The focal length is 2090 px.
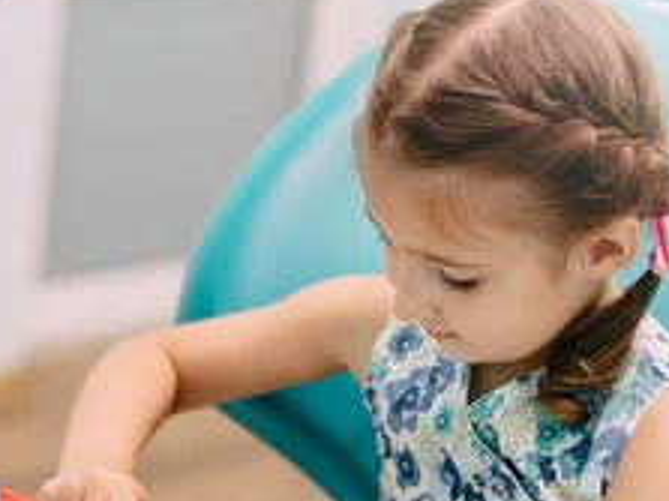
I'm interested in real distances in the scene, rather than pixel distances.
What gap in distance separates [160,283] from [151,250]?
0.05m

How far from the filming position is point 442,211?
0.98 meters

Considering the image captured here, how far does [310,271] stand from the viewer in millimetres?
1216

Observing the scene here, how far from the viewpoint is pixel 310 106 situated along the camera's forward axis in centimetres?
125

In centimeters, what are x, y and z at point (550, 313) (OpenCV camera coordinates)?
(10, 3, 101)

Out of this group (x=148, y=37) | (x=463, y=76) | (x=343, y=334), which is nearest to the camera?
(x=463, y=76)

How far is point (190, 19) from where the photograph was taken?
3170 mm

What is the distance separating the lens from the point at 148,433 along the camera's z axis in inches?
44.3

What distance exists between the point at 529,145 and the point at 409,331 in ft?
0.65

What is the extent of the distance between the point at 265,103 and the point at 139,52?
11.9 inches

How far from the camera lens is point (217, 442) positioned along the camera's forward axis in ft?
9.40

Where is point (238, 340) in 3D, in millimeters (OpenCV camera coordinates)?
(-54, 50, 1169)

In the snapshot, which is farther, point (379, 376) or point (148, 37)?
point (148, 37)

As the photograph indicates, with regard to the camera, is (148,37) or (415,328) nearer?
(415,328)

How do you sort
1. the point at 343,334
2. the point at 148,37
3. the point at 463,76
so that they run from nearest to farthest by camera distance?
1. the point at 463,76
2. the point at 343,334
3. the point at 148,37

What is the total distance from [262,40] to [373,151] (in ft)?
7.58

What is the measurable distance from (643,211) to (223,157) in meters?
2.34

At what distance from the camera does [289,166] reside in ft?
4.06

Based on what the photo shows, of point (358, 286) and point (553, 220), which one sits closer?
point (553, 220)

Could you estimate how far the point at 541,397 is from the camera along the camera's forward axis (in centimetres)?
105

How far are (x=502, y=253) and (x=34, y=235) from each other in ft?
6.91

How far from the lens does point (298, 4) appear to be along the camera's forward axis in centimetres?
333

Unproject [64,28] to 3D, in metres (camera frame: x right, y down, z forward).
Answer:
(-0.39, -0.32, 3.00)
